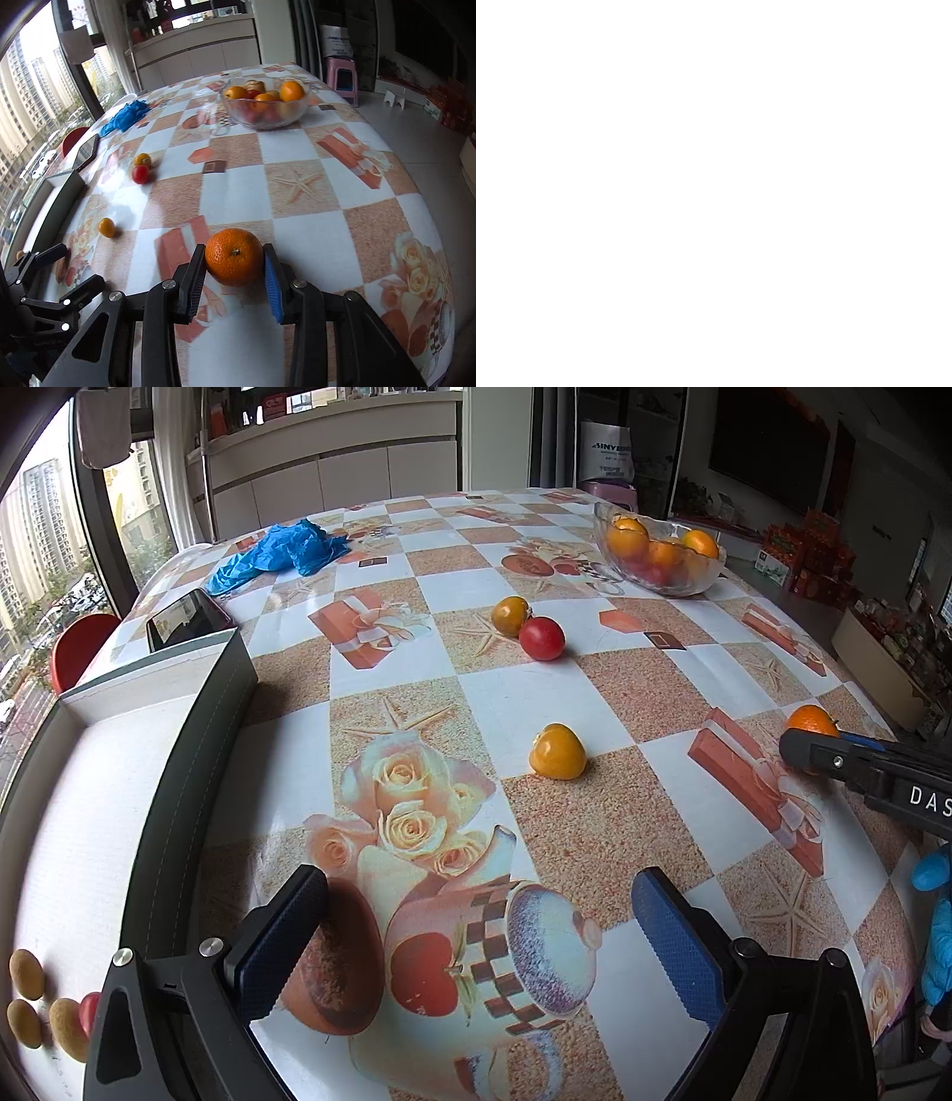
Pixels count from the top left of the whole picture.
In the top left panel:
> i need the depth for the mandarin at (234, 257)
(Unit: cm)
9.7 cm
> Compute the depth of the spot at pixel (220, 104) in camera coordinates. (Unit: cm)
31.6 cm
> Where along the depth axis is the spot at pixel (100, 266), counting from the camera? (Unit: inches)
5.4 in
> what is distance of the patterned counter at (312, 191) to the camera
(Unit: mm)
157 mm
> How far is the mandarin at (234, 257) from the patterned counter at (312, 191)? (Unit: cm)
10.0 cm
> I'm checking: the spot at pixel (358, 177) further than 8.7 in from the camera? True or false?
False
